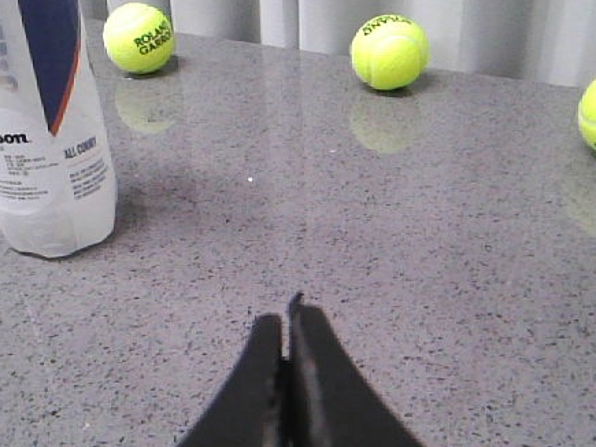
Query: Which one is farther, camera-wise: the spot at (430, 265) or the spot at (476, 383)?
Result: The spot at (430, 265).
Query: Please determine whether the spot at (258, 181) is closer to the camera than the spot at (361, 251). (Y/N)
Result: N.
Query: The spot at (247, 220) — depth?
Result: Roughly 444mm.
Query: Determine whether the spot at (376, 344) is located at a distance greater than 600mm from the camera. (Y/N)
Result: N.
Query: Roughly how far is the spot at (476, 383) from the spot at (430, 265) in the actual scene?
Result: Roughly 90mm.
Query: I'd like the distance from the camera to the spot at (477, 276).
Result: Roughly 392mm.
